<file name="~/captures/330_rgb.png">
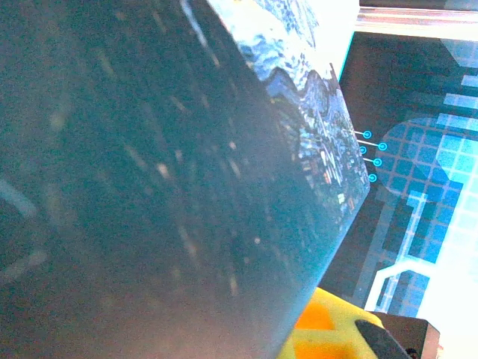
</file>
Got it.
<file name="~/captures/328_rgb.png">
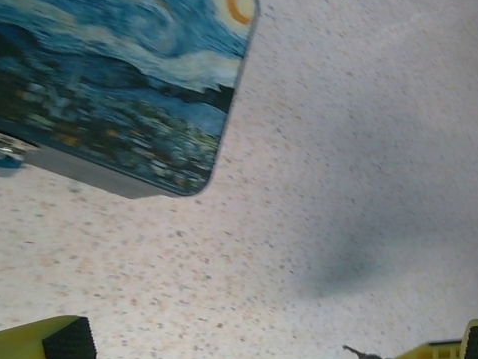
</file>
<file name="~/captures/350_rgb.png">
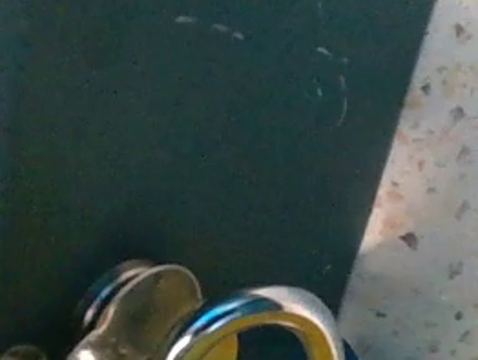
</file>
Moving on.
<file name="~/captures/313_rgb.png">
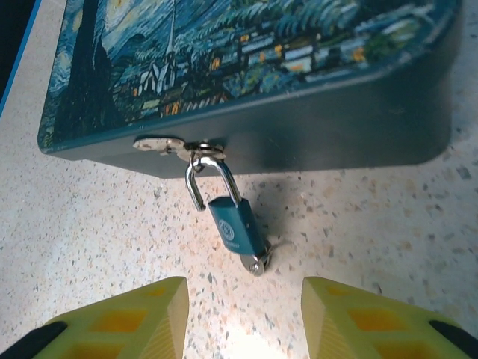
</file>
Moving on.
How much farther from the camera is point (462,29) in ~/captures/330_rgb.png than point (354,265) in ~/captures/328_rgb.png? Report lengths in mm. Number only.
213

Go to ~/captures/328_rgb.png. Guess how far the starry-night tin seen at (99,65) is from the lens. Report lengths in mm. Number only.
172

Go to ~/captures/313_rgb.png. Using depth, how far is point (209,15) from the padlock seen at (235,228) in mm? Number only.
81

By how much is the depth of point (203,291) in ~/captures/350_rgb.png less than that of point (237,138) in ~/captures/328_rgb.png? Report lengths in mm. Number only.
228

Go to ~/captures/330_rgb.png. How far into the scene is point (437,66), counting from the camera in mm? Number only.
612

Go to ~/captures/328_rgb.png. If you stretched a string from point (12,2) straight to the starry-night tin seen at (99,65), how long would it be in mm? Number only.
36

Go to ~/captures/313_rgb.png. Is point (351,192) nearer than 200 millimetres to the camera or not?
yes

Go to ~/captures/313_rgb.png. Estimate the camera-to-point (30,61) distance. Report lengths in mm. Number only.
443

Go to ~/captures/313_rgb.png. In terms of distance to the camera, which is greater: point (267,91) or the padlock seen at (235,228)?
padlock seen at (235,228)

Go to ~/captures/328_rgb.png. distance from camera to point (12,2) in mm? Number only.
155

